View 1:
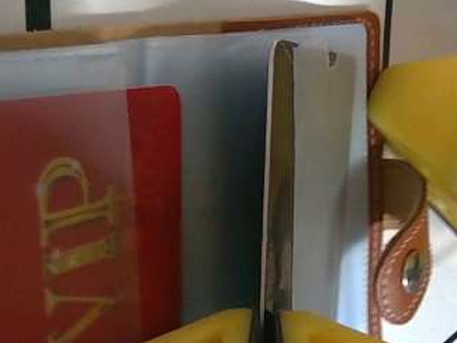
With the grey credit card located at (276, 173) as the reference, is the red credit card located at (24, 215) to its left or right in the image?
Left
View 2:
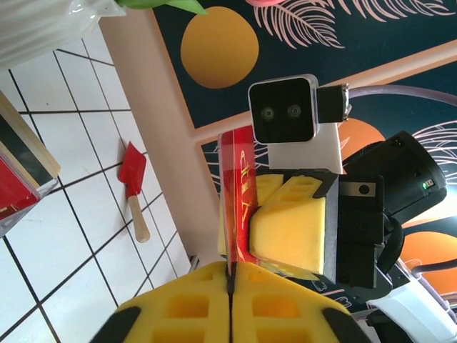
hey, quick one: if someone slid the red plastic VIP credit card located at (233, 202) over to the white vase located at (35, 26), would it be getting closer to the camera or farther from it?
Farther
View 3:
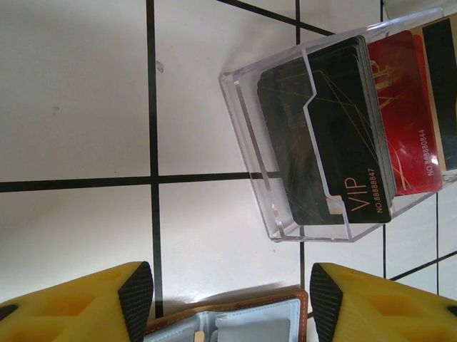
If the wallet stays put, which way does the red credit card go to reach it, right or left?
Left
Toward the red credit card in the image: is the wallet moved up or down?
Up
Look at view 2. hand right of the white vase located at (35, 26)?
Yes
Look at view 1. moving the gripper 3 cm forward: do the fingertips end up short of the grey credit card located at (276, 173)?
No
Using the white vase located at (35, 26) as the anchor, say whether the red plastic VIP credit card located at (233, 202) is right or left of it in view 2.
Right
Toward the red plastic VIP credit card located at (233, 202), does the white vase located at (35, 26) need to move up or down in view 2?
Down
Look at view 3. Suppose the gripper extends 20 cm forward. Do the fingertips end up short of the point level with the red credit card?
No
